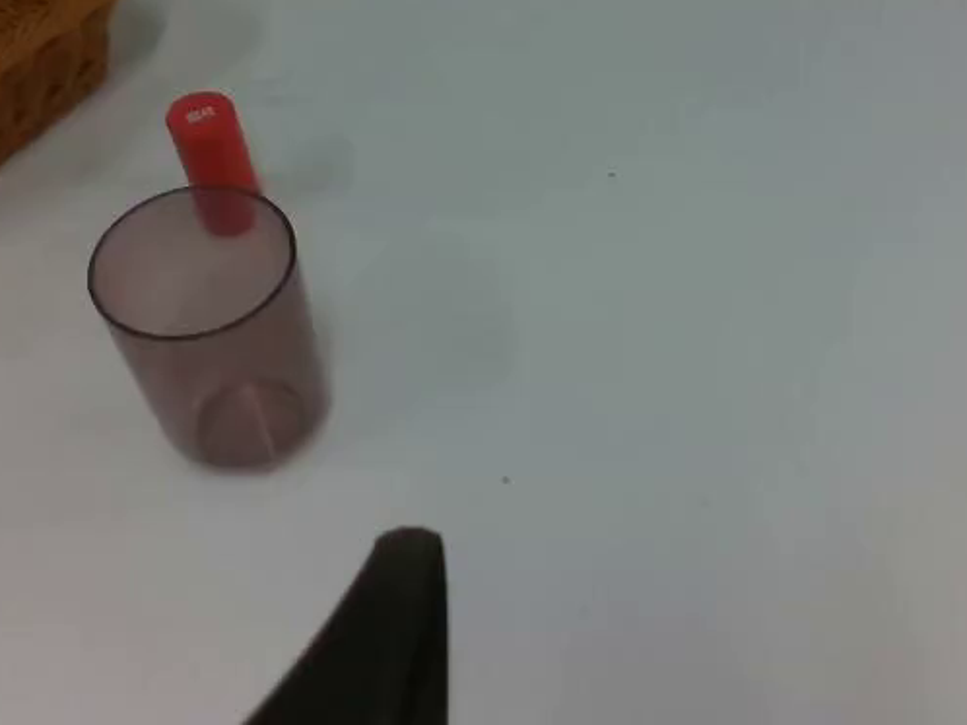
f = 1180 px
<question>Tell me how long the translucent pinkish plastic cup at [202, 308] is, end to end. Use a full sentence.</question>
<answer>Tip to tip, the translucent pinkish plastic cup at [202, 308] measures about 107 millimeters.</answer>
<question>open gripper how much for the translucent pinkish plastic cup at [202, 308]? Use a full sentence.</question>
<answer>The breadth of the translucent pinkish plastic cup at [202, 308] is about 62 millimeters.</answer>
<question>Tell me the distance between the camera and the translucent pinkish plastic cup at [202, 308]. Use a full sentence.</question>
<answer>The translucent pinkish plastic cup at [202, 308] appears at a camera distance of 453 millimeters.</answer>
